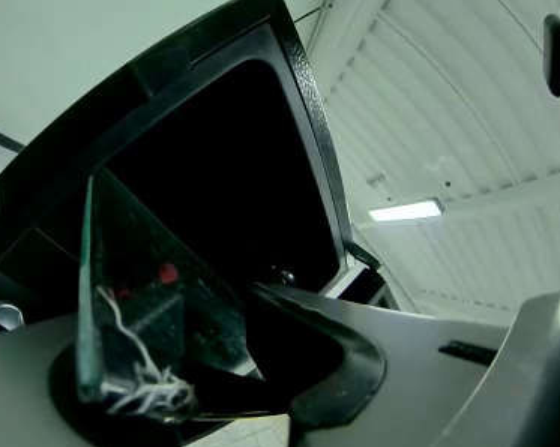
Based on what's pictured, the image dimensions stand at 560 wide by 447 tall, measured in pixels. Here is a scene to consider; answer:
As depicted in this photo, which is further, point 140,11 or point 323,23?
point 323,23

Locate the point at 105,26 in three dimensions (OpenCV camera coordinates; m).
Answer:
(-0.487, -0.588, 0.377)

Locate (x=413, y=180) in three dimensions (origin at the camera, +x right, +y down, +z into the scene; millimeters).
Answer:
(1496, -415, 2472)

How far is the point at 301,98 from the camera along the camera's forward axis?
158mm

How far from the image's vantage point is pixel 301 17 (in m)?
1.149

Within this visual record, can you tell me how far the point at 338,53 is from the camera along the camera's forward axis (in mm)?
1632

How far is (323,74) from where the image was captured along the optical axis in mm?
1872

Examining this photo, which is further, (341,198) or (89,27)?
(89,27)

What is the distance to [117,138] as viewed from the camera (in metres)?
0.089

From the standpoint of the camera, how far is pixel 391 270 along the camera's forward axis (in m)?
4.162

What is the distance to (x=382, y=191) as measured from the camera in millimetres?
3028

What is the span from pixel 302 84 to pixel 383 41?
6.621ft

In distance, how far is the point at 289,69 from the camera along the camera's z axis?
13.8 cm

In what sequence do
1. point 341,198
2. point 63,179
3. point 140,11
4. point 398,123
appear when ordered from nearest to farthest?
point 63,179 → point 341,198 → point 140,11 → point 398,123

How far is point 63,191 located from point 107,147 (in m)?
0.037

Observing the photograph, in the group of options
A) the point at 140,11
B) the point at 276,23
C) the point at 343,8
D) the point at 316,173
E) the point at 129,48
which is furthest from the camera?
the point at 343,8

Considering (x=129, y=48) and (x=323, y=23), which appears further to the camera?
(x=323, y=23)

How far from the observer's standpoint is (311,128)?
0.590ft

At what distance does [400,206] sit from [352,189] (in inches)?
48.68

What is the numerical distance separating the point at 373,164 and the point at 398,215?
70.0 cm

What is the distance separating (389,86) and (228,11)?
7.335 ft

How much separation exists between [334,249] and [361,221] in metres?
3.902

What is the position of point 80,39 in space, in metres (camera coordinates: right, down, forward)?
(-0.554, -0.532, 0.348)
